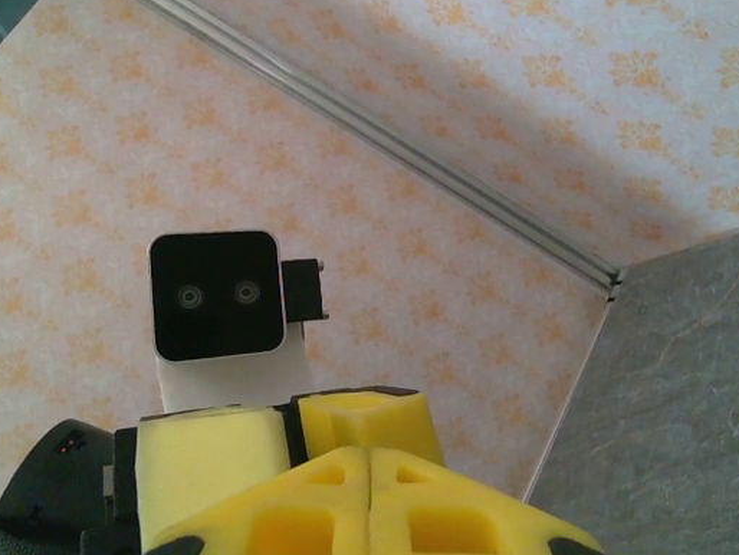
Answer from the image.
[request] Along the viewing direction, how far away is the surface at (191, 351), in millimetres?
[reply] 180 millimetres
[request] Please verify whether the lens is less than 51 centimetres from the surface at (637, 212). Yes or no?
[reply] no
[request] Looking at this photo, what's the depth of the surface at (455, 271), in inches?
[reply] 33.4 inches
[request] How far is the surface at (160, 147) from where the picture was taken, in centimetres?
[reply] 79.5 centimetres
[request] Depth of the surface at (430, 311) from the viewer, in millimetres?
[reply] 831 millimetres
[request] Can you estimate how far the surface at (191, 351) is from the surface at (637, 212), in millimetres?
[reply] 669 millimetres
